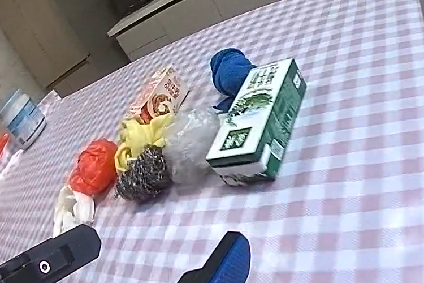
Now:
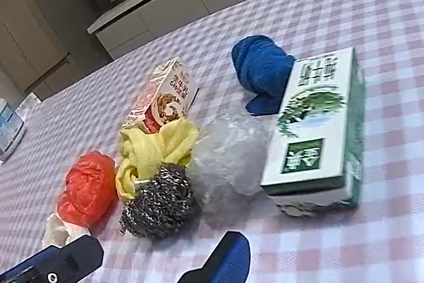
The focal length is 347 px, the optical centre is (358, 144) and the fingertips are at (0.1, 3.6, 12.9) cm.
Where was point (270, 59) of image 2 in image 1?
[234, 68]
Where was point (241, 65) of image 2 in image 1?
[215, 72]
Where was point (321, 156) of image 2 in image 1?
[246, 139]
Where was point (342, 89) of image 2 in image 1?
[274, 91]
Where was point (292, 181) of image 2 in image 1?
[225, 156]
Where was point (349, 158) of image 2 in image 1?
[270, 142]
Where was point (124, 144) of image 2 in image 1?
[123, 131]
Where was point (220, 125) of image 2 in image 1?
[184, 116]
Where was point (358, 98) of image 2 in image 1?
[290, 99]
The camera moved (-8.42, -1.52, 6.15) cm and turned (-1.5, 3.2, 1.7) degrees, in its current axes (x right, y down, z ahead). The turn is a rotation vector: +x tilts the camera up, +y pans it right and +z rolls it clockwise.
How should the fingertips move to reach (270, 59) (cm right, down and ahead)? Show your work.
Same point in image 1: (234, 68)
Lens distortion: too large to triangulate
Depth by eye ~ 29.3 cm
Right of the camera ~ -7.7 cm
Down from the camera ~ -7.5 cm
From the fingertips = (right, down, depth) - fingertips = (-7.7, -7.5, 29.3) - (0.1, 3.6, 12.9) = (-7.8, -11.1, 16.4) cm
Would the fingertips close on that exact spot? no
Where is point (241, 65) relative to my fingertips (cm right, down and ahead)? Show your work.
Same point in image 1: (215, 72)
Lens distortion: too large to triangulate
Depth by eye ~ 31.8 cm
Right of the camera ~ -11.4 cm
Down from the camera ~ -7.6 cm
From the fingertips = (right, down, depth) - fingertips = (-11.4, -7.6, 31.8) - (0.1, 3.6, 12.9) = (-11.5, -11.2, 18.9) cm
Would the fingertips close on that exact spot? no
